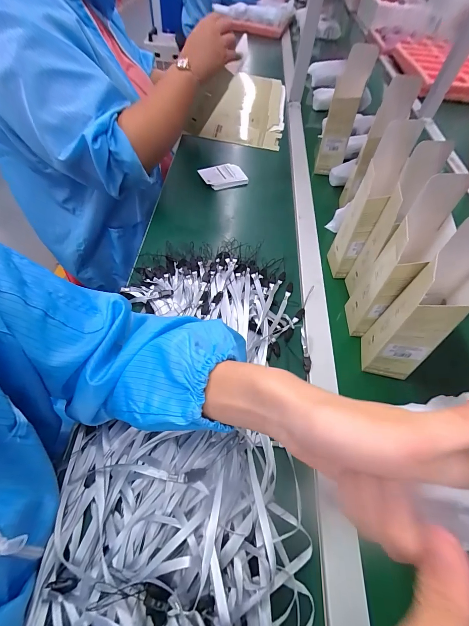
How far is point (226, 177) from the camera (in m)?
0.666
